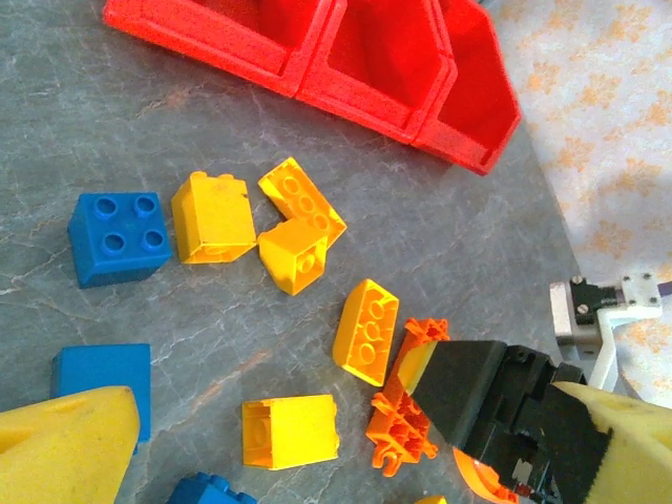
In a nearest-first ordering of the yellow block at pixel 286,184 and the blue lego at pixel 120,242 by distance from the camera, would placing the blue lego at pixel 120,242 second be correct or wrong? wrong
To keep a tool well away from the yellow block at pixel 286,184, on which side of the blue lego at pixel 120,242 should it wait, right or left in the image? left
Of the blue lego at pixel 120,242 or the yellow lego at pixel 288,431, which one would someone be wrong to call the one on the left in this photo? the yellow lego
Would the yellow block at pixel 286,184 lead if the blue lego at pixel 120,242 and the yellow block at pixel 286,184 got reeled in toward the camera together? no
